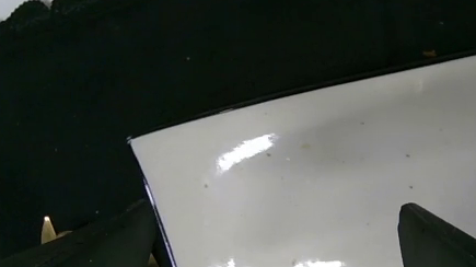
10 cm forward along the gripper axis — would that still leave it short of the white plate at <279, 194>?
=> Nope
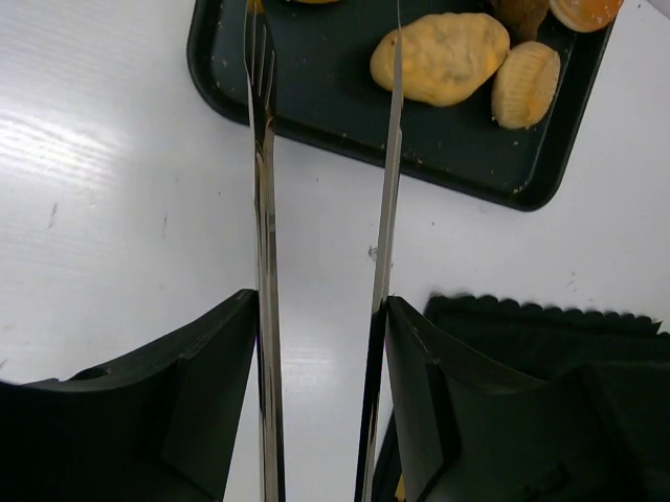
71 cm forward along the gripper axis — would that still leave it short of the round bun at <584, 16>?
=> Nope
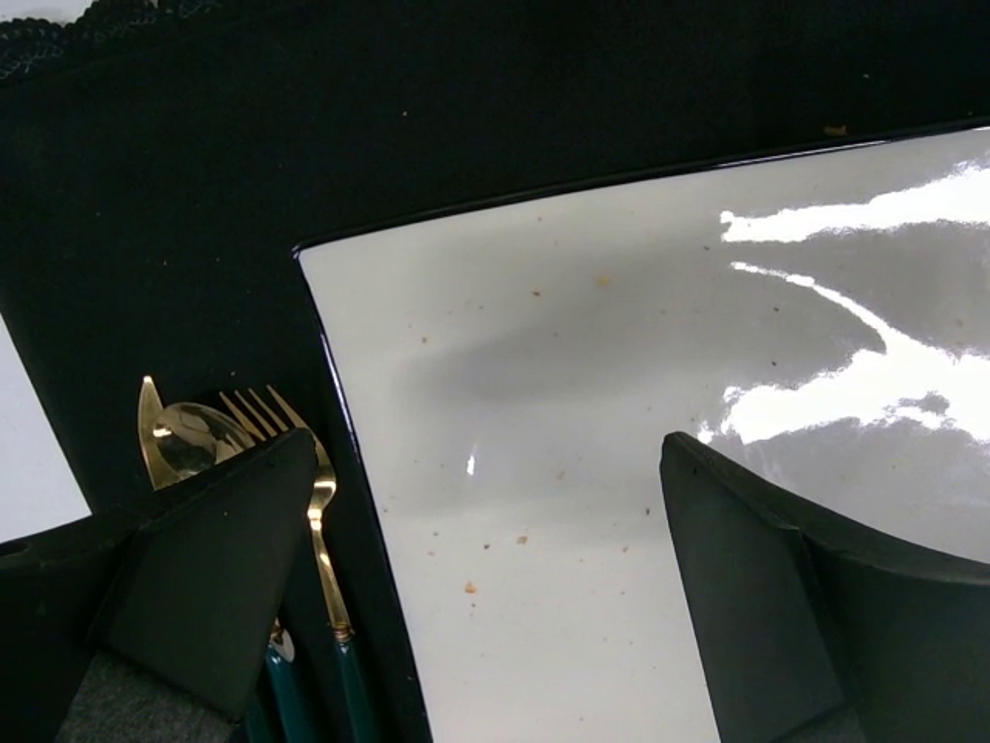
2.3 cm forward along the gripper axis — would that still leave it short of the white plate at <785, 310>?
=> Yep
